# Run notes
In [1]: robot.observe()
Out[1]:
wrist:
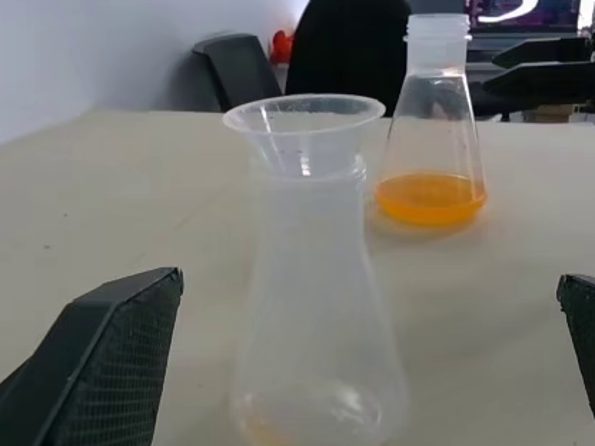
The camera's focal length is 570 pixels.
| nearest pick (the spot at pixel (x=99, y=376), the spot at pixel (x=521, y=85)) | the spot at pixel (x=99, y=376) |
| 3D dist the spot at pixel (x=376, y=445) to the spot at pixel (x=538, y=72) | 24.9 centimetres |
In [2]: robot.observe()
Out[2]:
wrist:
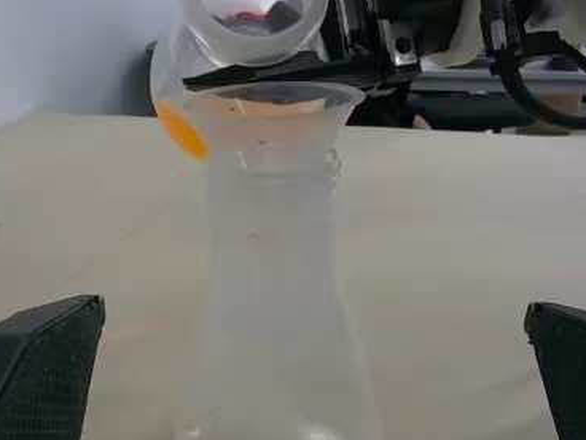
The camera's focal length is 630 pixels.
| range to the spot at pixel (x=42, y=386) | 7.3 centimetres |
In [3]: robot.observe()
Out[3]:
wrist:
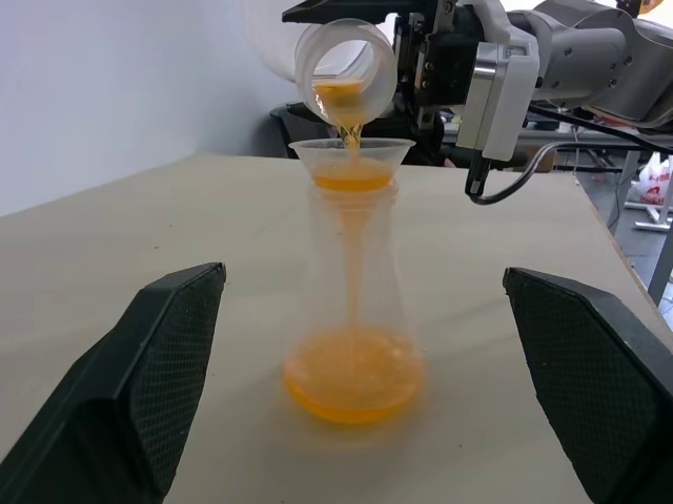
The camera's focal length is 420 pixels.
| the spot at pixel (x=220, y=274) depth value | 10.2 centimetres |
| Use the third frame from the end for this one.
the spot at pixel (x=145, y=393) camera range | 8.2 centimetres |
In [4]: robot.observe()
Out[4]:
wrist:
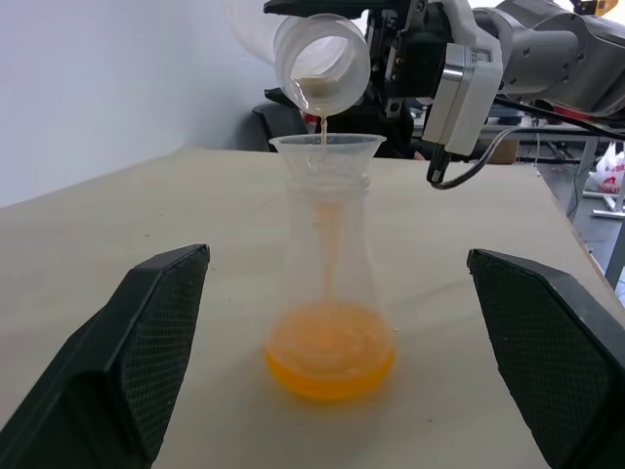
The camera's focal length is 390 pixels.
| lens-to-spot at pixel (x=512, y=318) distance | 8.1 centimetres |
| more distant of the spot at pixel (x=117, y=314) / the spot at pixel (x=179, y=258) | the spot at pixel (x=179, y=258) |
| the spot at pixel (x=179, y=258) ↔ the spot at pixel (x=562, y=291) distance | 7.7 centimetres |
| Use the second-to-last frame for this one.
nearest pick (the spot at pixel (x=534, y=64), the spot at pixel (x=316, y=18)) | the spot at pixel (x=534, y=64) |
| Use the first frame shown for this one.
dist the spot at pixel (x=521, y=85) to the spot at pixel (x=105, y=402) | 34.8 centimetres |
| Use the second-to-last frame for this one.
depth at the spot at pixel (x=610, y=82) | 27.2 centimetres |
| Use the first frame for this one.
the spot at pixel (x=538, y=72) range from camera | 35.0 centimetres |
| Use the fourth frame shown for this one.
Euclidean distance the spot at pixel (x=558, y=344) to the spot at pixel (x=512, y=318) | 1.5 centimetres |
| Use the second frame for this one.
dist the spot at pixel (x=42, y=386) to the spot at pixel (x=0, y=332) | 0.9 centimetres |
